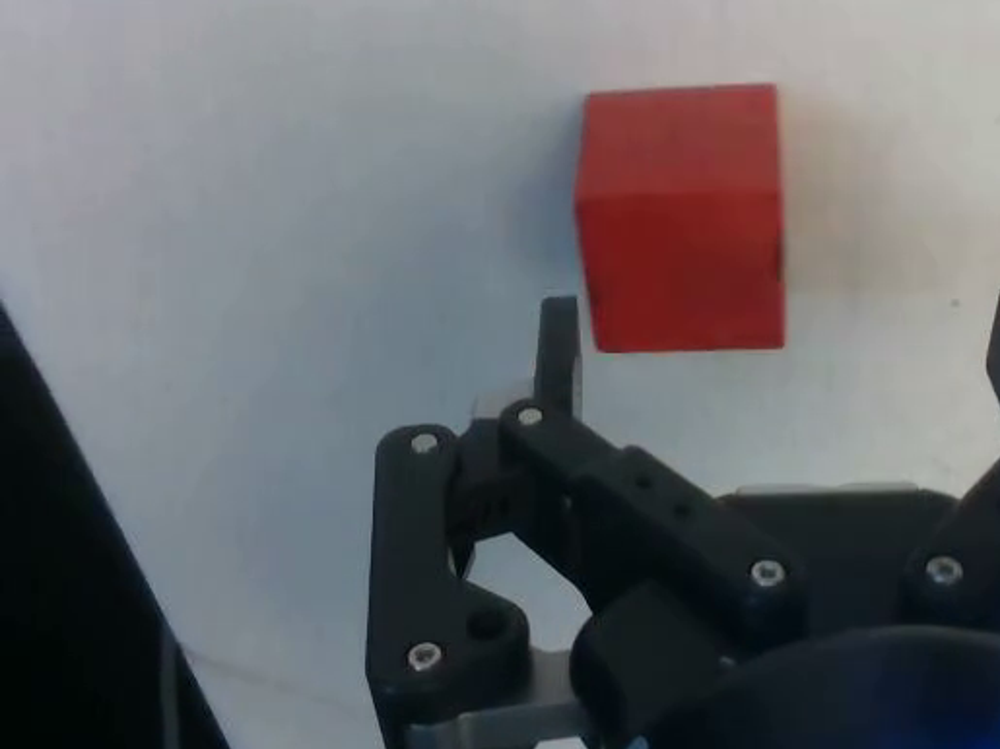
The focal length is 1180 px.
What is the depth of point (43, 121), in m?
0.331
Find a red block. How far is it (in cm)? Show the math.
Pixel: (680, 163)
Endpoints: (674, 89), (683, 347)
Apparent span = √((683 - 674)² + (347 - 89)²) = 258 px
Physical span ≈ 6.7 cm
Distance from the camera = focal length × physical span / apparent span = 1180 × 6.7 / 258 = 30.6 cm
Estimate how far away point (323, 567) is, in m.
0.459
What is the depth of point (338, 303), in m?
0.368
